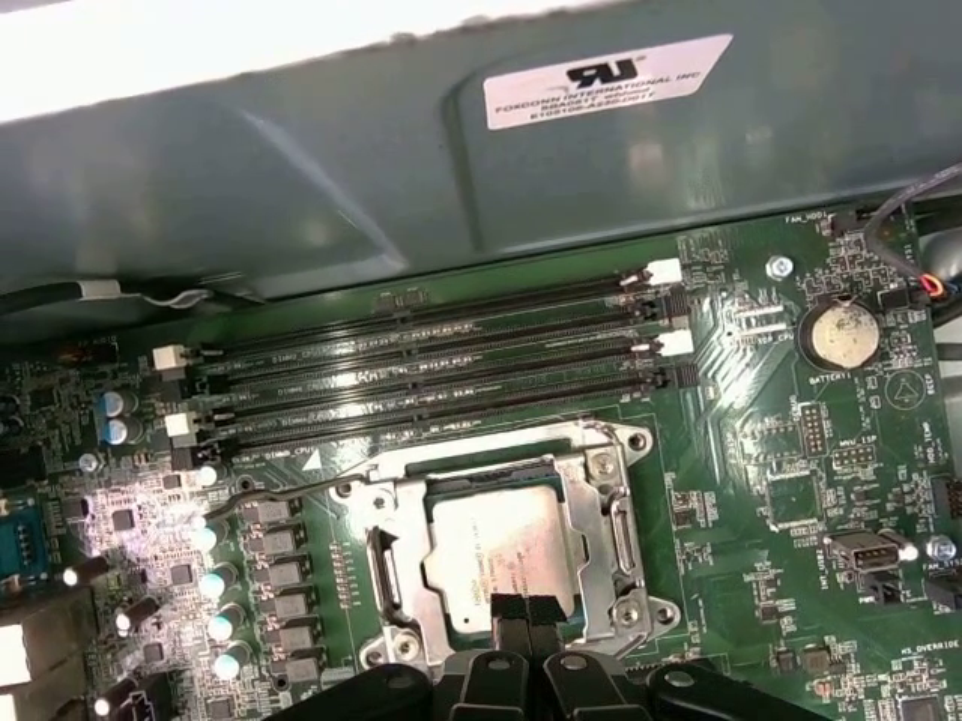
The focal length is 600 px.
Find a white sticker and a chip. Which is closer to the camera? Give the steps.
White sticker: pixel (626, 78), depth ≈ 7.7 cm
Chip: pixel (122, 518), depth ≈ 19.3 cm
Depths: 7.7 < 19.3
Answer: white sticker
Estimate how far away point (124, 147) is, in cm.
7.5
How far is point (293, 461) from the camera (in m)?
0.19
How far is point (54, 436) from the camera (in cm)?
19.4
